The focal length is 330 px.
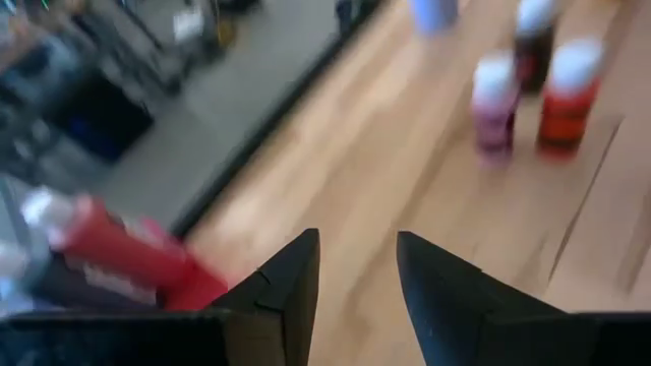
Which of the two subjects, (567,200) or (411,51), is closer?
(567,200)

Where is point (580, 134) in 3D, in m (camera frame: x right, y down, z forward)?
(0.203, -0.041, 0.262)

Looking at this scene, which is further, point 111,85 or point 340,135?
point 111,85

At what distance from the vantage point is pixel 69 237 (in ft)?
0.910

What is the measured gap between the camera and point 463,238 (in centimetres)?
28.5

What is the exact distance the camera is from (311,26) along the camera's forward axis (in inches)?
93.44

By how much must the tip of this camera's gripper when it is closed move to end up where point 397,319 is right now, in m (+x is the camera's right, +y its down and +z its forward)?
(0.046, 0.091, 0.160)

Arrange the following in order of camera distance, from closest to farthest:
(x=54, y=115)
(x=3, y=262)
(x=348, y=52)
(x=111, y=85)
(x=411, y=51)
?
(x=3, y=262) → (x=411, y=51) → (x=348, y=52) → (x=54, y=115) → (x=111, y=85)

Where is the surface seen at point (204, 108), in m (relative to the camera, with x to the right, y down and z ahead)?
(-0.869, -0.548, 2.313)

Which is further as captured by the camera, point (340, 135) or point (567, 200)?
point (340, 135)

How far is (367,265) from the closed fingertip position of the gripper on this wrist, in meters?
0.205

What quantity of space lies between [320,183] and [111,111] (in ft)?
7.987

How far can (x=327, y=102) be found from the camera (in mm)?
461

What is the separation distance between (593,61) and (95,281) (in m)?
0.436

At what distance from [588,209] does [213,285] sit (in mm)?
357

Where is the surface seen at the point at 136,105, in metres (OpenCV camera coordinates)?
(-1.384, -0.584, 2.361)

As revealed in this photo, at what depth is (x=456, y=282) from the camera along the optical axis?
0.230 feet

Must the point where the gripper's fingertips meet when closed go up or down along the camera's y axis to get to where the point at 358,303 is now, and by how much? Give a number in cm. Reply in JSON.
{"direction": "down", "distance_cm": 8.4}

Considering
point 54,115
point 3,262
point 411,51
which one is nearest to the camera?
point 3,262

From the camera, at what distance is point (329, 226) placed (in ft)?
1.136

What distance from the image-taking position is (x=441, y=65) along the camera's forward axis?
16.27 inches

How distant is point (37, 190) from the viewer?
2.311m

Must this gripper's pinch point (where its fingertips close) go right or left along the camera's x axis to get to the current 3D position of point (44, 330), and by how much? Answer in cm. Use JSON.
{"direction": "left", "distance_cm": 4.1}

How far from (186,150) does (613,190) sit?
2.174m

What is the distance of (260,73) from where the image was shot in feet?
7.490

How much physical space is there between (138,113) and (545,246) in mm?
2701

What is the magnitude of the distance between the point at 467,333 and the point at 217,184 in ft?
1.355
